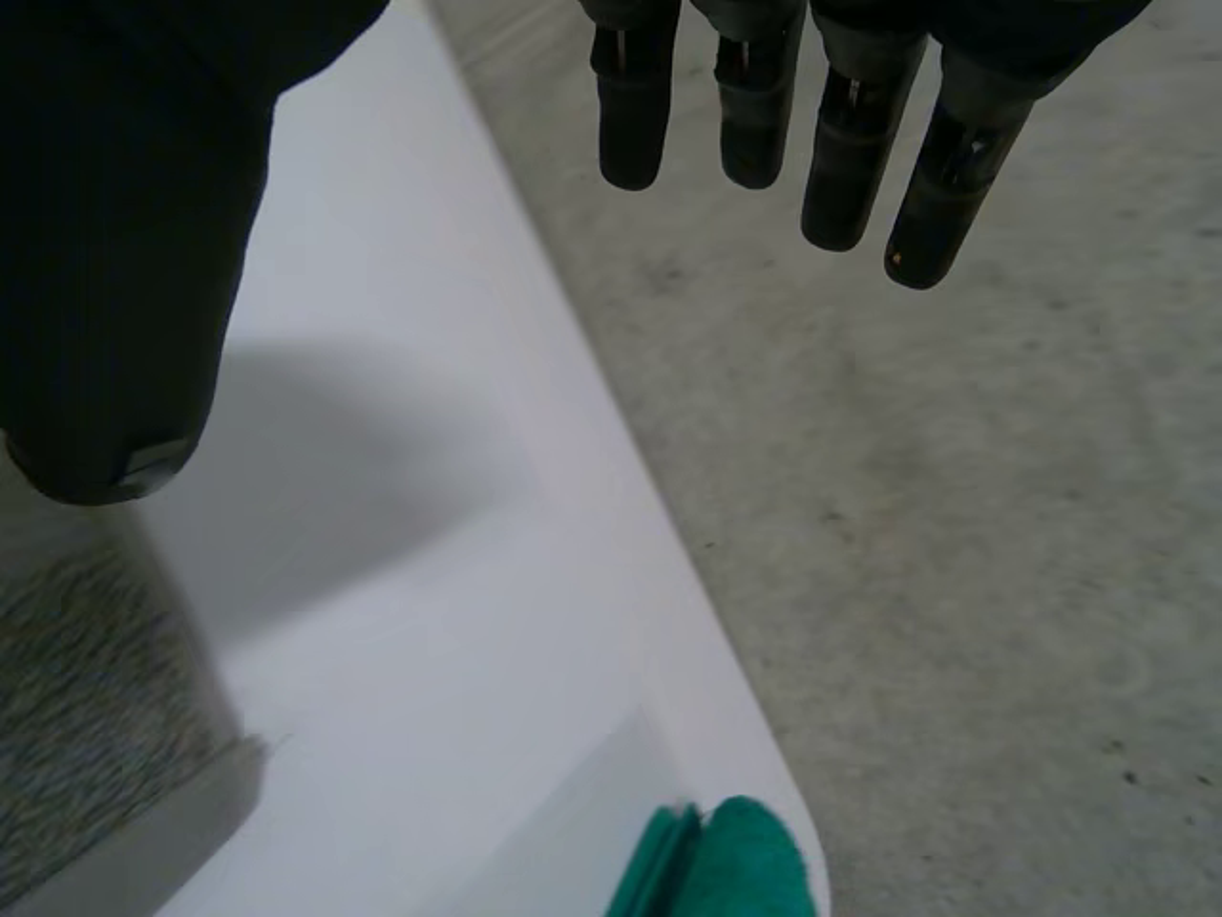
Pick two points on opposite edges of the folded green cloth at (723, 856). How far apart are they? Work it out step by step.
Real size ≈ 7.0 cm
Opposite edges: (631, 856), (802, 856)
Size in pixels = 802 − 631 = 171 px
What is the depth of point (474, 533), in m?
0.304
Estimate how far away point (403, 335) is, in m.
0.319
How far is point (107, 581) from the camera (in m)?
0.164
